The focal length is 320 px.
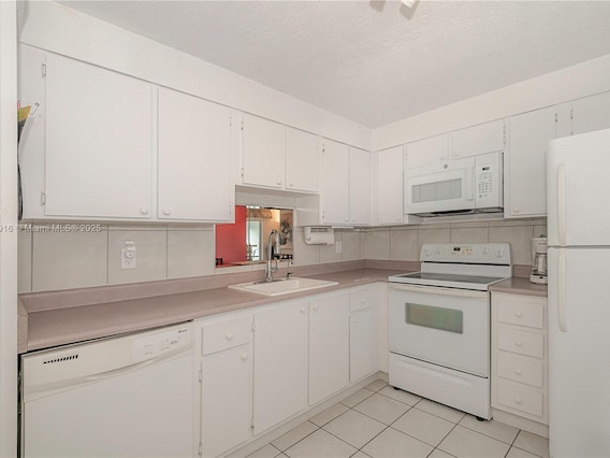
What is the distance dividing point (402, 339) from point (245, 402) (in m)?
1.38

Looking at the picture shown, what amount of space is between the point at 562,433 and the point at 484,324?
675mm

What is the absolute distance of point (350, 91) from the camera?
2435 mm

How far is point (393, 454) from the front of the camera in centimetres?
185

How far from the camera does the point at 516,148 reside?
2.35 m

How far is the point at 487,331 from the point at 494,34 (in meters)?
1.83

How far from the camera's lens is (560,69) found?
6.99ft

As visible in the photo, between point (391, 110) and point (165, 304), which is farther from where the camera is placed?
point (391, 110)

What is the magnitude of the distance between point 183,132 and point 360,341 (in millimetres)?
2036

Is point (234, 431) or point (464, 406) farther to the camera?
point (464, 406)

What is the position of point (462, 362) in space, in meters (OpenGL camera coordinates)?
(1.12, -0.95, -2.24)

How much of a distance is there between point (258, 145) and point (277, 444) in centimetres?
196

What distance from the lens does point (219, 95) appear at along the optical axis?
2060 mm

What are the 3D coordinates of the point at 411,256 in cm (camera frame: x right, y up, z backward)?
(111, -28, -327)

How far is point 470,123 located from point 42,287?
3118mm

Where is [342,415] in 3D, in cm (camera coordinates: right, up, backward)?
(27, -133, -226)

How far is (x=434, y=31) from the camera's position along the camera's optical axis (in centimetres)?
171

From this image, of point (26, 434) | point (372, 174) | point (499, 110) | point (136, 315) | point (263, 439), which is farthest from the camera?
point (372, 174)

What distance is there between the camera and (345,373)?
8.06 ft

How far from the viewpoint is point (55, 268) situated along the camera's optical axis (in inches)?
67.8

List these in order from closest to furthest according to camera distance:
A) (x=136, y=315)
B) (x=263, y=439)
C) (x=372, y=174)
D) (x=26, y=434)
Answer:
(x=26, y=434), (x=136, y=315), (x=263, y=439), (x=372, y=174)

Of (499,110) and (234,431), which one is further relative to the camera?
(499,110)

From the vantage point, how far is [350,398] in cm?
251
